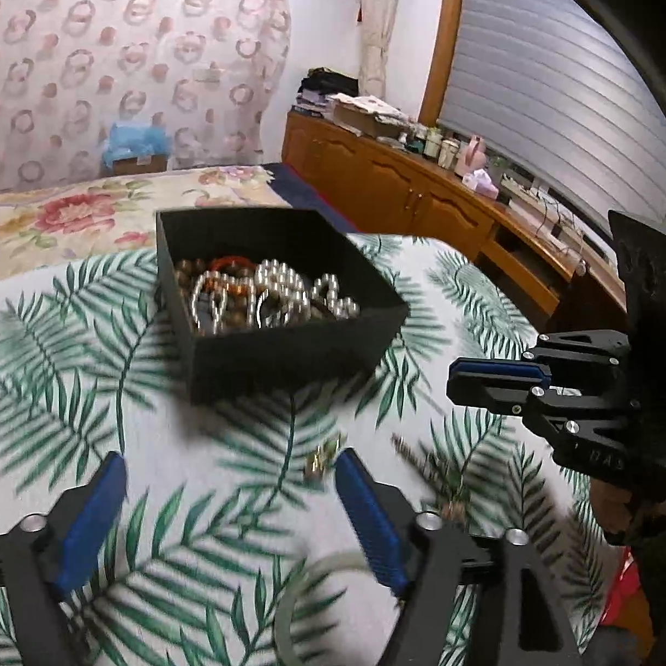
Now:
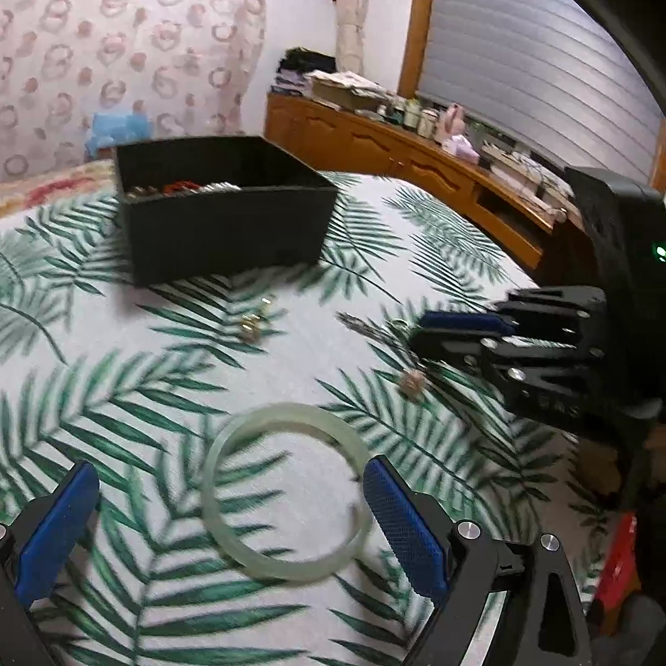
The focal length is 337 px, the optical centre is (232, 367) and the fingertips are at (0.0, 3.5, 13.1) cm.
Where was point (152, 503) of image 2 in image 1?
[230, 640]
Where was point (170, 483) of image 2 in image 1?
[245, 623]
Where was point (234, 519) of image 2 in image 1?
[303, 649]
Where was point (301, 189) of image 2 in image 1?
[374, 315]
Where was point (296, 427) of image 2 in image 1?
[361, 567]
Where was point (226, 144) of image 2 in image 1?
[275, 218]
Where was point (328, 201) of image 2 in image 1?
[398, 323]
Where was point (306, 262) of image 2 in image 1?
[363, 372]
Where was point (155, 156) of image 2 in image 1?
[201, 225]
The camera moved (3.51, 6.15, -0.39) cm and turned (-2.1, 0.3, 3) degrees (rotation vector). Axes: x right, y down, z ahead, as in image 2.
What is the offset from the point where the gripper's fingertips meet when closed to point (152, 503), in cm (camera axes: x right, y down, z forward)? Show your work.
Same point in image 1: (230, 640)
Lens distortion: too large to triangulate
Depth by eye ≈ 11.7 cm
Right of the camera ≈ -3.0 cm
Down from the camera ≈ 5.1 cm
From the fingertips = (right, down, depth) − fingertips = (-3.0, 5.1, 11.7) − (0.0, 3.5, 13.1) = (-3.0, 1.6, -1.4) cm
If I closed now, would that point be between the fingertips? maybe
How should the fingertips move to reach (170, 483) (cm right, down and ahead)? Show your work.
Same point in image 1: (245, 623)
Lens distortion: too large to triangulate
Depth by eye ≈ 12.2 cm
Right of the camera ≈ -2.4 cm
Down from the camera ≈ 4.4 cm
From the fingertips = (right, down, depth) − fingertips = (-2.4, 4.4, 12.2) − (0.0, 3.5, 13.1) = (-2.4, 0.9, -0.9) cm
If I closed now, would that point be between the fingertips? maybe
